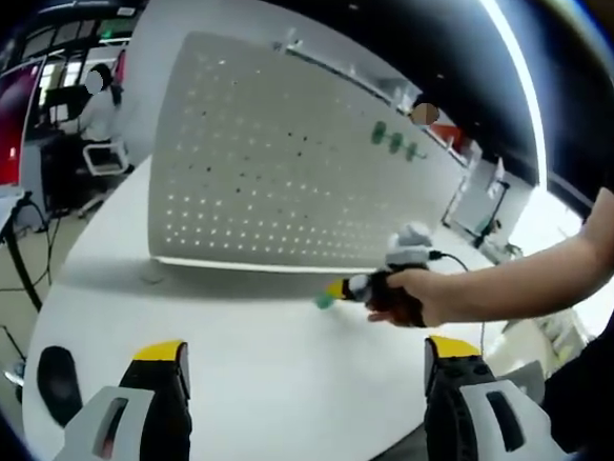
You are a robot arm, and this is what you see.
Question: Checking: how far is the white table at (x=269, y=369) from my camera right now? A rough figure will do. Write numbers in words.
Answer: two hundred fifty-one millimetres

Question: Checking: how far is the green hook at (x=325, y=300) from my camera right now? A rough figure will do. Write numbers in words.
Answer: three hundred eighty-eight millimetres

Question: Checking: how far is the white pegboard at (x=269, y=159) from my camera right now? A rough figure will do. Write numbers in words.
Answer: three hundred twenty-two millimetres

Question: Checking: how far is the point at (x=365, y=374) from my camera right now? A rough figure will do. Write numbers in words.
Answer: two hundred eighty-seven millimetres

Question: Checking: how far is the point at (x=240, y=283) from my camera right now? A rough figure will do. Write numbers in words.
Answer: three hundred seventy-six millimetres

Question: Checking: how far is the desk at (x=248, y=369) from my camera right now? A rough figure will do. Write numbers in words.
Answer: two hundred forty millimetres

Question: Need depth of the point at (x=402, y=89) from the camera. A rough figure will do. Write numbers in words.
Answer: two thousand three hundred ninety-one millimetres

